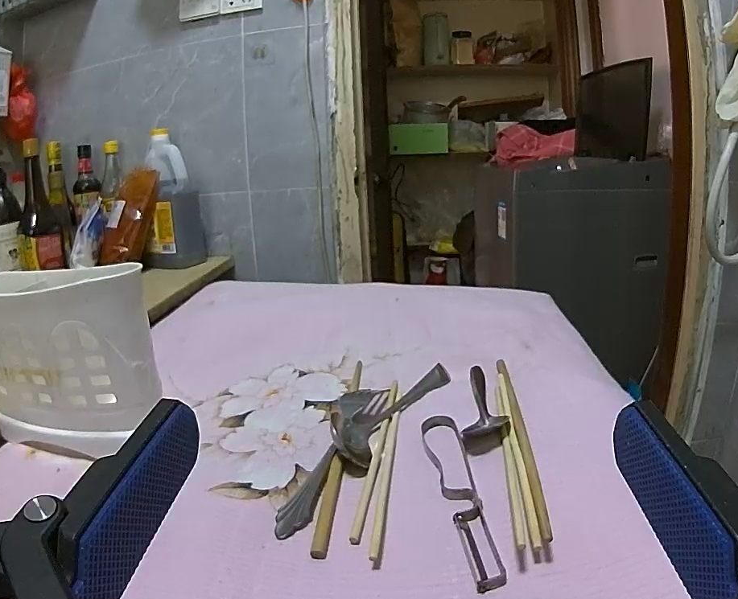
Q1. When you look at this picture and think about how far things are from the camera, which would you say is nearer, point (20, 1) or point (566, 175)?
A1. point (20, 1)

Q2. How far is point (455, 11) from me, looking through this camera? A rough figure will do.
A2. 1.92 m

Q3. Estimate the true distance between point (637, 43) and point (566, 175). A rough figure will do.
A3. 0.63 m

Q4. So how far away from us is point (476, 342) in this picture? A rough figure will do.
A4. 0.48 m

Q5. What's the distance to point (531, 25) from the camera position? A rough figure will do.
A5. 1.89 m

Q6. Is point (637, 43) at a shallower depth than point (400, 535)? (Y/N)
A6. N

